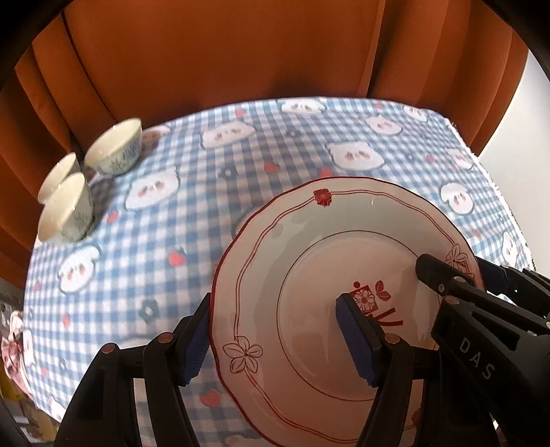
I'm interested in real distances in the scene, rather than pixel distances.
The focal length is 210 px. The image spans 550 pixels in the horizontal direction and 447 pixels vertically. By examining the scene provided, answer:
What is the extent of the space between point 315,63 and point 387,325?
19.05 inches

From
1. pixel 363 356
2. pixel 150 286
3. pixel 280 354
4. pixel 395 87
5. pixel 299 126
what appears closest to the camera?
pixel 363 356

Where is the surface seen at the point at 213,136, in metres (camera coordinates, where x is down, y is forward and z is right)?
(-0.190, 0.341, -0.117)

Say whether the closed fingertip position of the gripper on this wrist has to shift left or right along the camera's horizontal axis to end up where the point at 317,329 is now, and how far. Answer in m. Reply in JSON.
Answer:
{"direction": "right", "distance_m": 0.024}

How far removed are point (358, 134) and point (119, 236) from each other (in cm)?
44.3

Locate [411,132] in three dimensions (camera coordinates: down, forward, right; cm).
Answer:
(-25.6, 37.9, 31.7)

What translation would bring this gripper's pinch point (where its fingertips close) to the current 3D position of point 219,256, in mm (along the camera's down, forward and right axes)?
(-17, 100, -65)

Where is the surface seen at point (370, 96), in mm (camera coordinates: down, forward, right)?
(-376, 420, 243)

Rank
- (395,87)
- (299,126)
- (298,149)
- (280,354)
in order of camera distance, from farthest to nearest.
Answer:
(395,87) → (299,126) → (298,149) → (280,354)

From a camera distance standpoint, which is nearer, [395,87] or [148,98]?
[148,98]

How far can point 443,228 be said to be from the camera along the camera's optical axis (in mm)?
115

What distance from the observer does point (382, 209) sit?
13.2 cm

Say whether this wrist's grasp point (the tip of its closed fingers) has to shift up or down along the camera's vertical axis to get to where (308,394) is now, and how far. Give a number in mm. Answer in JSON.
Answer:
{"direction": "down", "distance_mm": 47}

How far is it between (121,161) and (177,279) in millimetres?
224

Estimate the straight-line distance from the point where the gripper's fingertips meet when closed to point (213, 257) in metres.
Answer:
0.124

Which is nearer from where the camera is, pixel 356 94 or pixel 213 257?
pixel 213 257

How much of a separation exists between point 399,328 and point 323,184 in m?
0.107

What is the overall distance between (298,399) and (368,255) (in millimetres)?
98

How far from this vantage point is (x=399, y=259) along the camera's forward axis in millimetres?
129

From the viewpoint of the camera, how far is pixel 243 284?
108 millimetres

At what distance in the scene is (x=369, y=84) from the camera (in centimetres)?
38.8

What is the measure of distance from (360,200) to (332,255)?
0.041 metres

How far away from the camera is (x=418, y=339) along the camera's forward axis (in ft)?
0.346

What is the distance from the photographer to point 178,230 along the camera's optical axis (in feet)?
0.809

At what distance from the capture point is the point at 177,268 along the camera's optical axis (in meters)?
0.223

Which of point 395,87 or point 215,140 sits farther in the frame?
point 395,87

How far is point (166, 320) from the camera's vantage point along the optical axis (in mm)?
194
